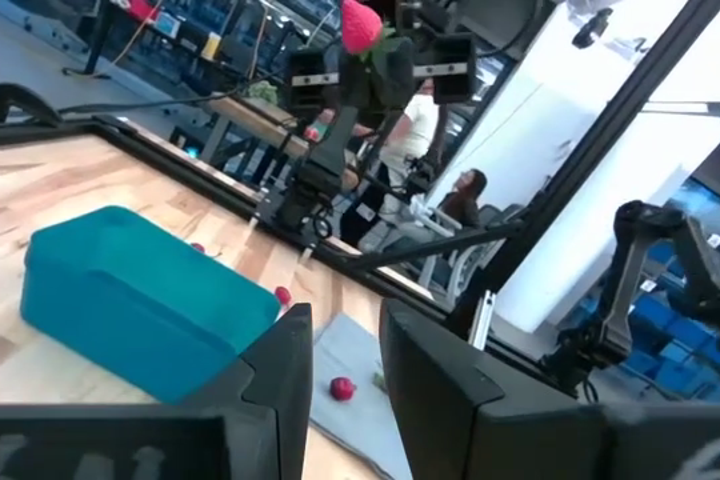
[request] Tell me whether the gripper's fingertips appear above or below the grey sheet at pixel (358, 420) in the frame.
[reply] In the frame, the gripper's fingertips are above the grey sheet at pixel (358, 420).
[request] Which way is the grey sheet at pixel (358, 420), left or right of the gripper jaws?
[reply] Right, no doubt.
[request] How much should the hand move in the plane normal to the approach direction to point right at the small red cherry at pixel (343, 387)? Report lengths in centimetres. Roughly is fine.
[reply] Move 3 centimetres right and 23 centimetres down.
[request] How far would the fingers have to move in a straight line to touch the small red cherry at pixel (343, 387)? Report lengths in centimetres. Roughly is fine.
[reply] 35 centimetres away.
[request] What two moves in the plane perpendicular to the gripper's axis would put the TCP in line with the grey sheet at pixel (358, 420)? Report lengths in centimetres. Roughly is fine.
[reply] Go 4 centimetres right and 25 centimetres down.
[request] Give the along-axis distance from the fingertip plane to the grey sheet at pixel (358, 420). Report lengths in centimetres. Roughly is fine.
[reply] About 24 centimetres.
